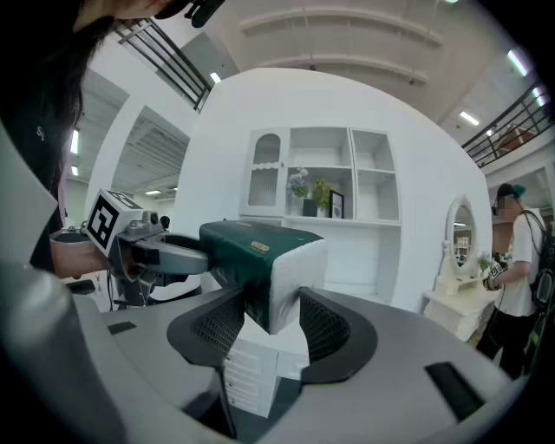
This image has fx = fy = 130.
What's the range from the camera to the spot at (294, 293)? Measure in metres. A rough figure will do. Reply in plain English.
Somewhere near 0.10 m.
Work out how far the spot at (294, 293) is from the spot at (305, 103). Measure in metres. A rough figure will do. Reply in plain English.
Estimated: 1.62 m.
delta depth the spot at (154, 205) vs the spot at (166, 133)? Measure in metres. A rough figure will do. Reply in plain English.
The spot at (154, 205) sits 3.34 m further back.
